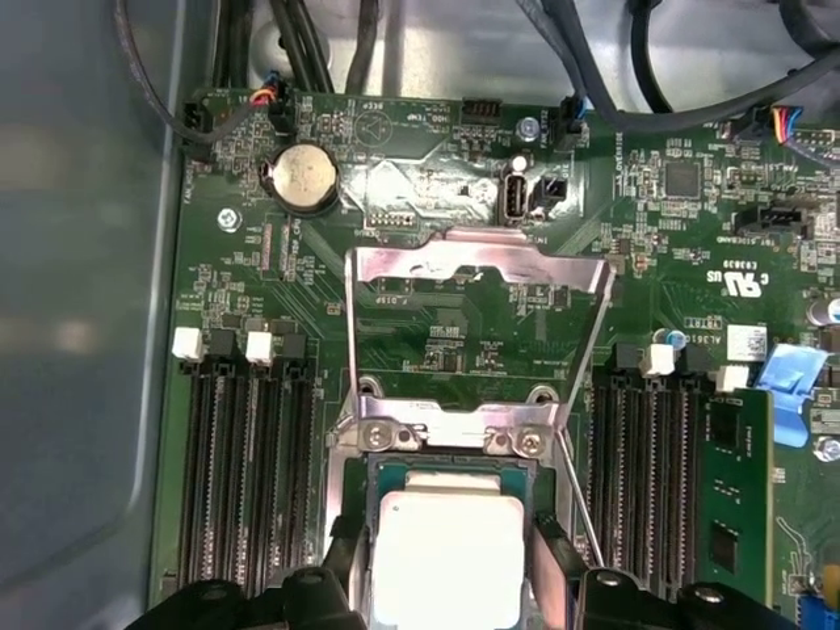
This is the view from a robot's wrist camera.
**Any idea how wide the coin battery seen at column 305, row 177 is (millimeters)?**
Something like 22 mm.

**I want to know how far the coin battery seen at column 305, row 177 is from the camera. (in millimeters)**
Its depth is about 161 mm.

